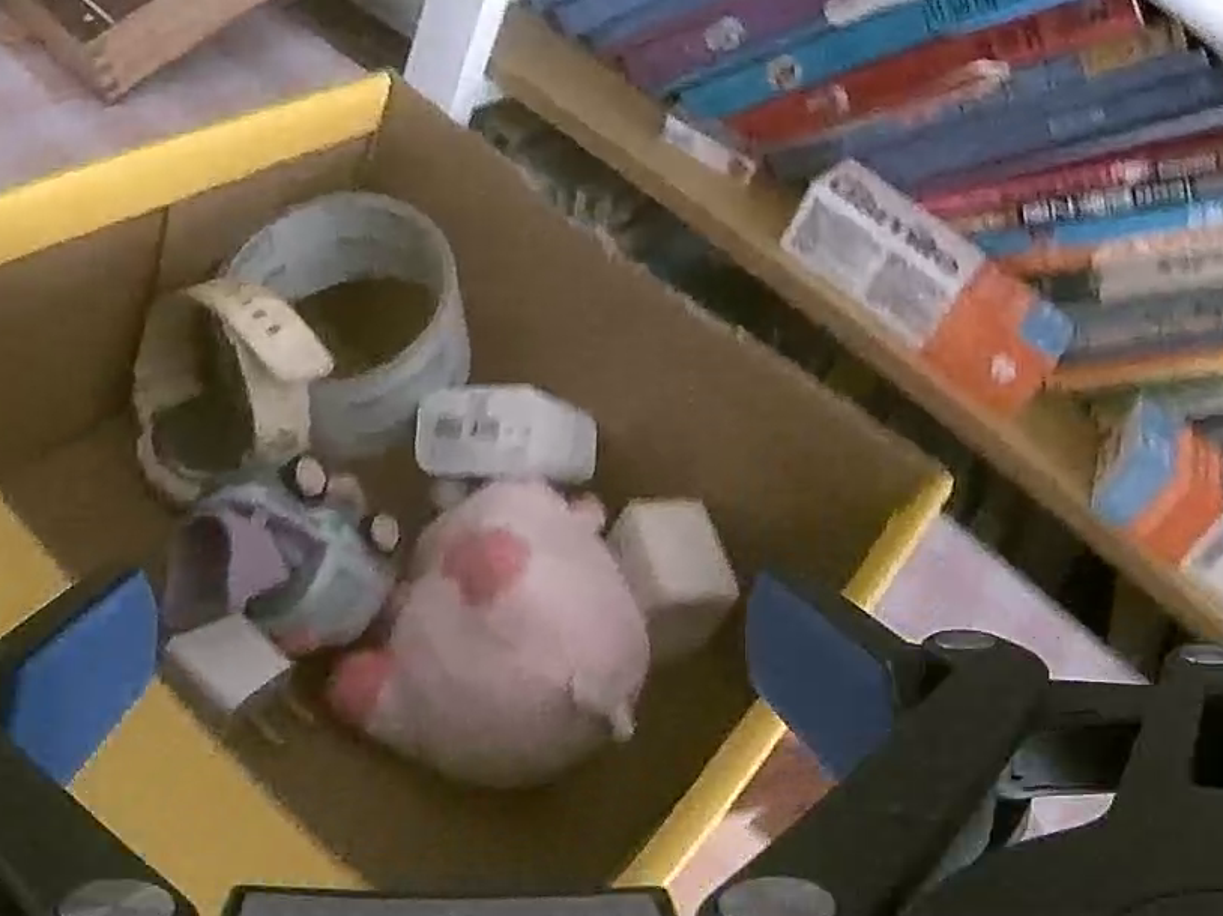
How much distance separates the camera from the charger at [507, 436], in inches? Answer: I'd estimate 13.6 inches.
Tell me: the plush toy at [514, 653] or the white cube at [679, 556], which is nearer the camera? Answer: The plush toy.
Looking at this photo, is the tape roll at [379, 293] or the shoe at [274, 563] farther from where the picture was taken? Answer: Looks like the tape roll.
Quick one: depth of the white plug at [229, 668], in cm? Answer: Close to 30.1 centimeters.
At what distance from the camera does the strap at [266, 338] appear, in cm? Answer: Its depth is about 32.4 centimeters.
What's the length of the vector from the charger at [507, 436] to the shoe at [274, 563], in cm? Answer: I'd say 8.5 centimeters.
